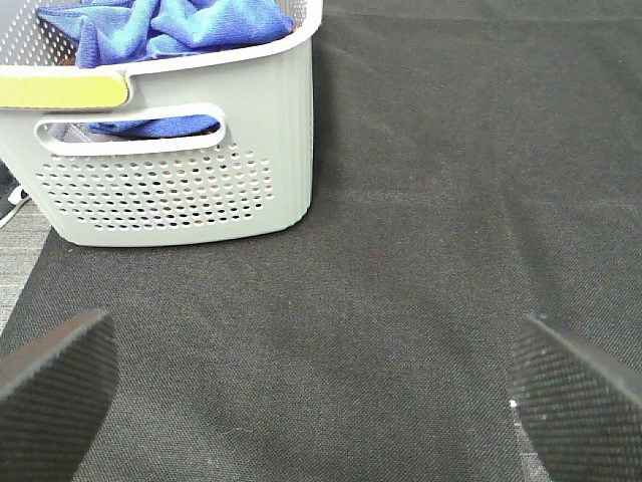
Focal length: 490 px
Which image half, right or left, should the arm drop a lid in so it is on the other side from the part of the pale grey perforated basket at (172,191)? Right
Suppose the image is cut in two down the middle and only the right piece is saved. Is the part of the pale grey perforated basket at (172,191) in the saved piece? No
Seen from the camera, would moving rightward make the gripper's sideways miss of the yellow-green strip worse? Yes
Say the yellow-green strip is blown rightward. Does it drift toward the edge or the middle of the image? The middle
